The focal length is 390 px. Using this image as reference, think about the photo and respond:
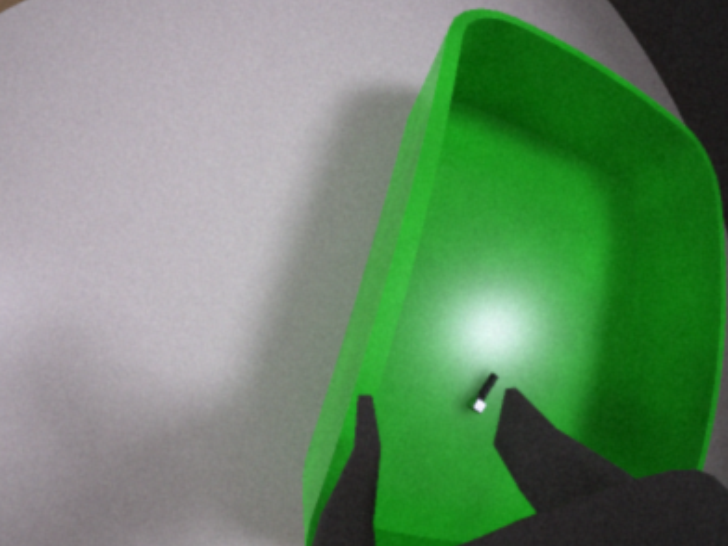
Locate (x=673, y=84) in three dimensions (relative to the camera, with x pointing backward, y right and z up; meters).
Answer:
(-0.349, 0.397, 0.238)

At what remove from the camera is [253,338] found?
197mm

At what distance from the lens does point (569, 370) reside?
0.220 m

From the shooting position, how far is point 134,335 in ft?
0.609

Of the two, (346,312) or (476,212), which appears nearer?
(346,312)

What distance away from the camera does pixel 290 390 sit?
19.4cm

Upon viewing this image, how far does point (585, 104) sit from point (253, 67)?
0.218 metres

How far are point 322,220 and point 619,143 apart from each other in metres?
0.213

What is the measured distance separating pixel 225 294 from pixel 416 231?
0.115 m

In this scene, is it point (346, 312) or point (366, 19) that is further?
point (366, 19)

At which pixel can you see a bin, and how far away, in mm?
[526, 288], 226 mm

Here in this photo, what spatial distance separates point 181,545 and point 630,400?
0.961ft

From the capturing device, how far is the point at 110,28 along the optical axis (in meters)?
0.224

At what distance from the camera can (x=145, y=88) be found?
0.217 meters

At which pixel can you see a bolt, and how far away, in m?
(481,394), 0.201 m

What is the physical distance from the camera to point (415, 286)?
214 mm

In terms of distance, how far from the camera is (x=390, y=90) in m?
0.244

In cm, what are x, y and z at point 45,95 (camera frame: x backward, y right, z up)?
(-20.4, -23.6, 14.0)
